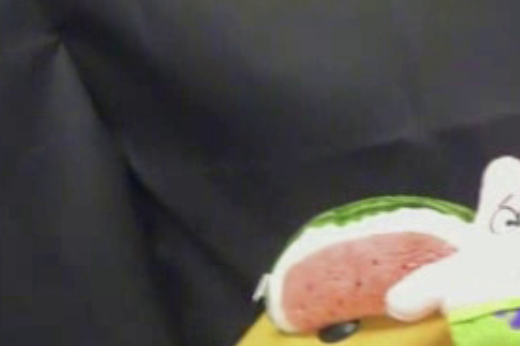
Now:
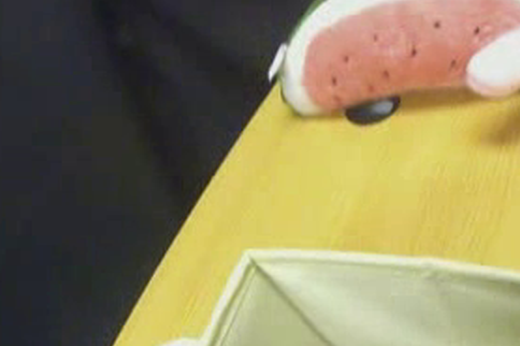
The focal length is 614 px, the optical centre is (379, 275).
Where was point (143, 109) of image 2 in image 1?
[171, 311]
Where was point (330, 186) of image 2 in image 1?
out of view
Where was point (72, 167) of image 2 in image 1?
out of view
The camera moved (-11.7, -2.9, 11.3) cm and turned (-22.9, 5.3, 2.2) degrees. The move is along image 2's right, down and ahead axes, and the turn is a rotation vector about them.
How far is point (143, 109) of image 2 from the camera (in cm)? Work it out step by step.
Same point in image 1: (171, 311)
Lens distortion: too large to triangulate
Estimated depth: about 90.7 cm
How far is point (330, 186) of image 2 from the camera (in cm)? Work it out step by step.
Same point in image 1: out of view, so can't triangulate
Estimated depth: about 54.5 cm
